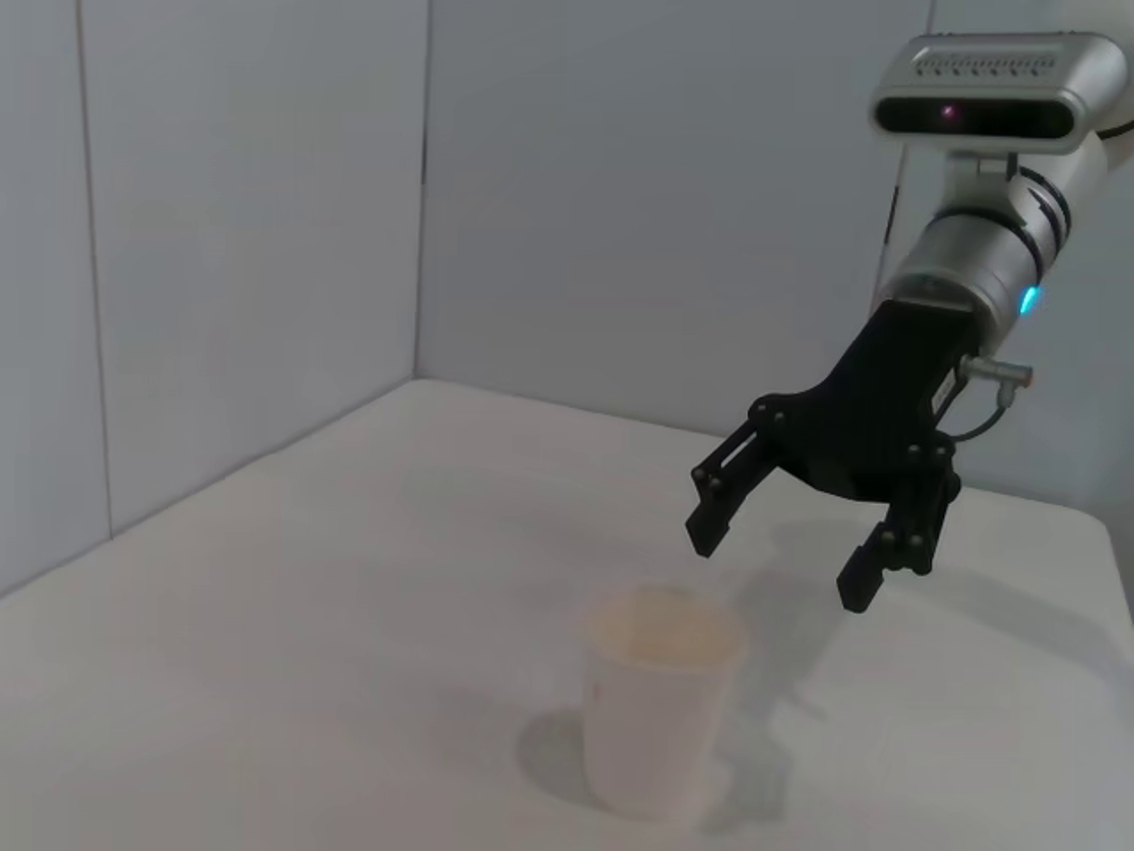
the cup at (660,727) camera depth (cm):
44.1
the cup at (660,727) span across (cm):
5.7
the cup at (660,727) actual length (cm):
9.8
